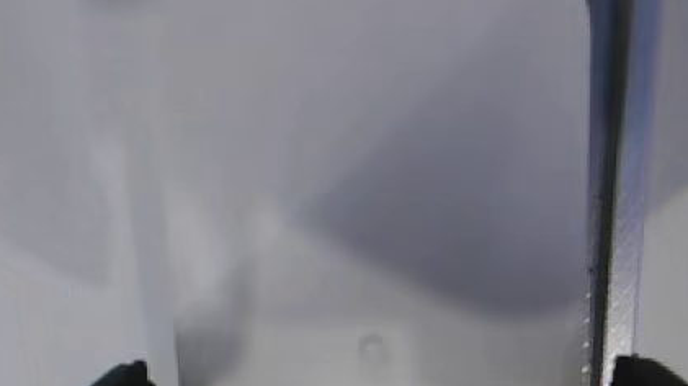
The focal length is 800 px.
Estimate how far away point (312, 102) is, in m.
0.113
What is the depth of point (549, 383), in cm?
12.3
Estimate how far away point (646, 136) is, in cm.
15.2
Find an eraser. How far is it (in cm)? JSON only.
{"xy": [379, 290], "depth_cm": 11.9}
